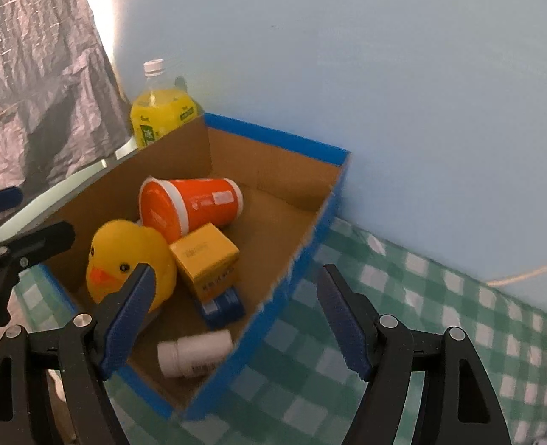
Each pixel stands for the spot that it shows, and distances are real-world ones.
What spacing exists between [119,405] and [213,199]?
246mm

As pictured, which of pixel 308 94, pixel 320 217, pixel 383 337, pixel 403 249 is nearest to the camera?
pixel 383 337

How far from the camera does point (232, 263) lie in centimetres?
23.4

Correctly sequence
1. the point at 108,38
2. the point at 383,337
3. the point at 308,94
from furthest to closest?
the point at 108,38 > the point at 308,94 > the point at 383,337

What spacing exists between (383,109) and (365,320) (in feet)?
0.81

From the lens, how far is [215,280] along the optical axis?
0.23 meters

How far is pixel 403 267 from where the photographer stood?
0.32 metres

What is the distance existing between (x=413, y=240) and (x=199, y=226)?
0.923 feet

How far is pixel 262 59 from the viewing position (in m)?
0.28

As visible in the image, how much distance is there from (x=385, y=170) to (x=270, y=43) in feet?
0.67

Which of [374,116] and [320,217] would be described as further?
[374,116]

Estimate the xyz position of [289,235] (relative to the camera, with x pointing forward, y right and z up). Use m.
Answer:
(0.343, 0.021, -0.016)

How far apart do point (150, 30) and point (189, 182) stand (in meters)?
0.30

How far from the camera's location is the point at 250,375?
219 mm

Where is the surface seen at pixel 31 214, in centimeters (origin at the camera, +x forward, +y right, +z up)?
(38.6, -51.8, 0.3)

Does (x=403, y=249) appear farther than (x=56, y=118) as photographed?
No

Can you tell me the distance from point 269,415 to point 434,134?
1.052 ft

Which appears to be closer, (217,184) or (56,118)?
(217,184)

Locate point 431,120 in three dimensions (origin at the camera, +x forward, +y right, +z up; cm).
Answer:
(22.7, 17.3, 10.2)

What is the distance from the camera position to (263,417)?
0.624 ft

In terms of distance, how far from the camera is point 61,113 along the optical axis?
38.2 centimetres

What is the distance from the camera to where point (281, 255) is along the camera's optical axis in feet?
1.04

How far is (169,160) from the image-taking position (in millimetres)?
330
